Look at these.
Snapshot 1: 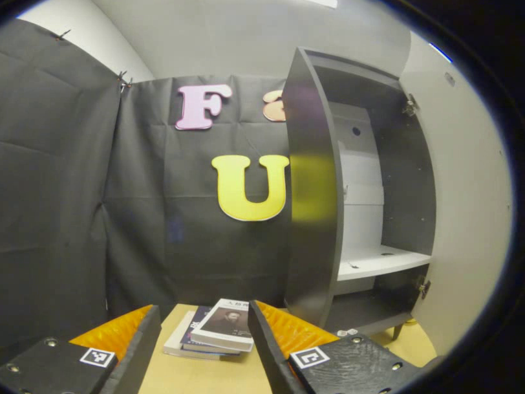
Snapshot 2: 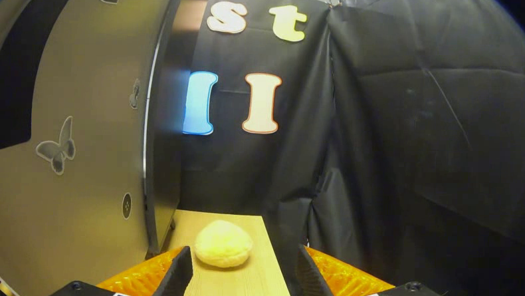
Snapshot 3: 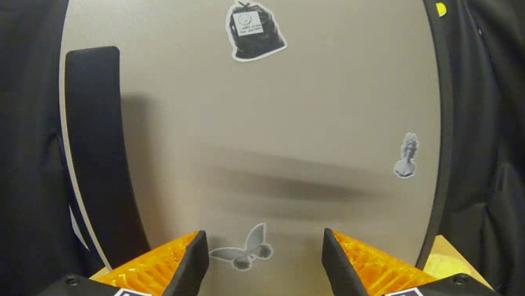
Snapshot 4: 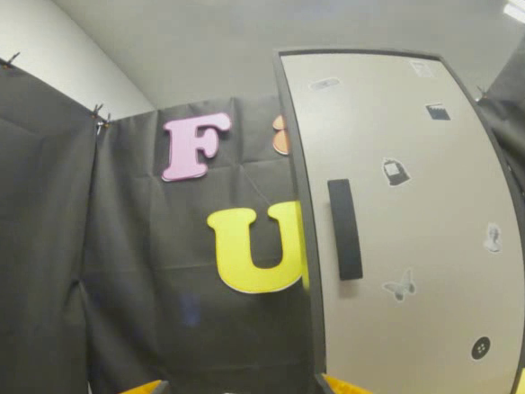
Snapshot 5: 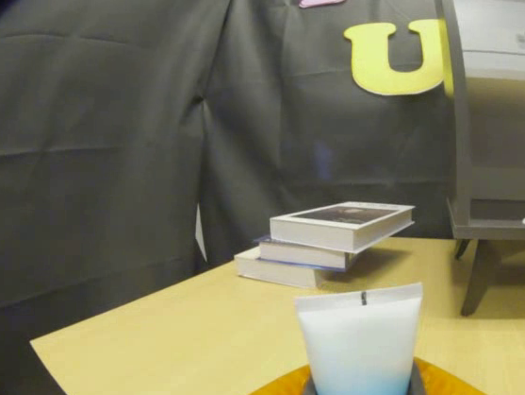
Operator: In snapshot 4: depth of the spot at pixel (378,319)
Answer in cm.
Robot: 33
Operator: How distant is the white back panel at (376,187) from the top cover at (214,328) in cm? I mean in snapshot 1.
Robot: 43
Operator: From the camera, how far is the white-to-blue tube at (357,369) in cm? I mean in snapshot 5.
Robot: 8
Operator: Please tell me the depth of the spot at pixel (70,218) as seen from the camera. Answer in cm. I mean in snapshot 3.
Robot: 67
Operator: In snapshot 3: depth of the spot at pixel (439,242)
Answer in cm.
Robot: 59
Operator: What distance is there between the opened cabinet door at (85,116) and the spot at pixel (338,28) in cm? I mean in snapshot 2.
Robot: 111
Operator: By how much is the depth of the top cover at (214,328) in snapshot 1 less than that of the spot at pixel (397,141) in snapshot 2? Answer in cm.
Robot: 30
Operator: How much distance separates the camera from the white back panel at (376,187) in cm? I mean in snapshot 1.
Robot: 40
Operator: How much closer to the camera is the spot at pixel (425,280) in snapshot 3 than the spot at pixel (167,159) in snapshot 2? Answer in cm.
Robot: 37
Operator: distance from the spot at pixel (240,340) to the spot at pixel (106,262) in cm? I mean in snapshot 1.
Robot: 39
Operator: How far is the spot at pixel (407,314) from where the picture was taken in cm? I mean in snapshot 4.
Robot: 33
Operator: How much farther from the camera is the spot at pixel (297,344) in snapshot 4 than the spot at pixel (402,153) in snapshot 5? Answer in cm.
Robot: 43
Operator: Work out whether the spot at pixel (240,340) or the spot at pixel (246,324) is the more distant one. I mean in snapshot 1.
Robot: spot at pixel (246,324)
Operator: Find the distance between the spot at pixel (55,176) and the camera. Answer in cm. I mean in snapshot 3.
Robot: 63
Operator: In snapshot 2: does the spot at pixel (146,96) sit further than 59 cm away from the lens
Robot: no
